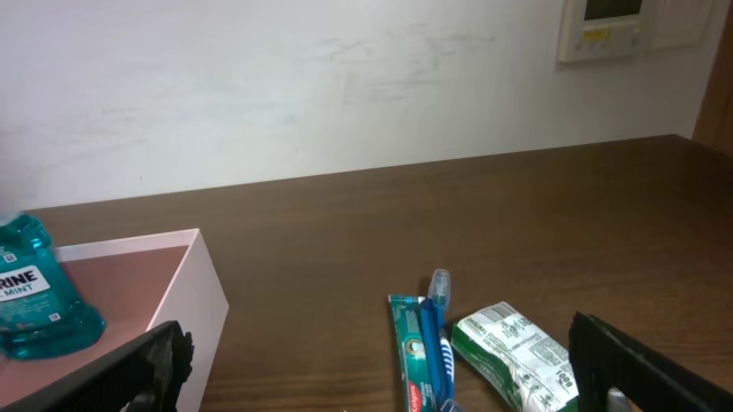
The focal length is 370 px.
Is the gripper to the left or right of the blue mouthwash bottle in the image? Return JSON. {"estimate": "right"}
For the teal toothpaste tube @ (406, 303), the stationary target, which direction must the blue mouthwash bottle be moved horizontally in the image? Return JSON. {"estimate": "right"}
